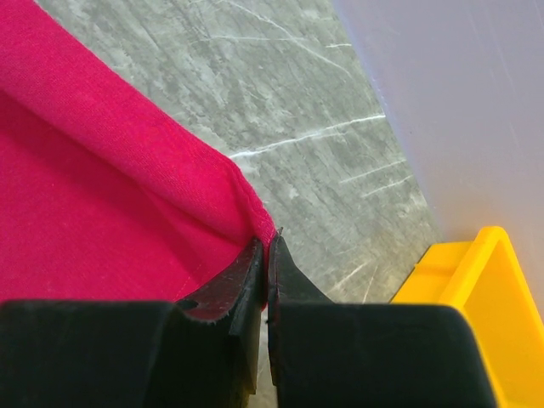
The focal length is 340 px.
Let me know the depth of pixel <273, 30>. 24.1 centimeters.
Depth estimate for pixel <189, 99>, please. About 20.0 centimeters.
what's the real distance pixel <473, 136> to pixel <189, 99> They're about 22.1 centimeters apart.
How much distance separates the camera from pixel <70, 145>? Depth: 16.0 centimeters.
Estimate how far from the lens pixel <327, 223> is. About 25.2 centimeters.
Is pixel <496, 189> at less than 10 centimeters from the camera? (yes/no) No.
